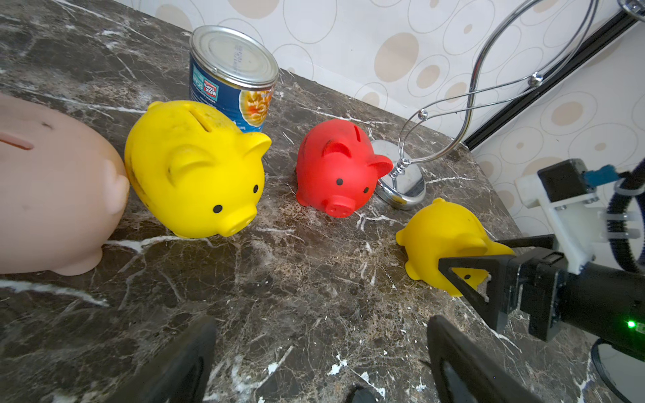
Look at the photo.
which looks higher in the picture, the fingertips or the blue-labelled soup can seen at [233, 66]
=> the blue-labelled soup can seen at [233, 66]
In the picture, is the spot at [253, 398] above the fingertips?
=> no
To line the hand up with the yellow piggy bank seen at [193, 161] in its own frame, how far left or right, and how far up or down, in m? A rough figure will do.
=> left: 0.08 m, up: 0.04 m
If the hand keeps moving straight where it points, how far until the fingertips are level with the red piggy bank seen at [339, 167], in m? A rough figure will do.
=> 0.17 m
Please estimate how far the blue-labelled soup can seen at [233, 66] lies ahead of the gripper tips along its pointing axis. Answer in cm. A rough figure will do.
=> 18 cm
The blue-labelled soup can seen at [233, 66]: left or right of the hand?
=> left
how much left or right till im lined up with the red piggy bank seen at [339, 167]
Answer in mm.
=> right: 21 mm
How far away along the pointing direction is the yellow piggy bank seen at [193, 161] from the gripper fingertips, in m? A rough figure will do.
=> 0.08 m
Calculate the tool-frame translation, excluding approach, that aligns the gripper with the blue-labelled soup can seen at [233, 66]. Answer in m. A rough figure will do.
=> left: 0.08 m, up: 0.10 m
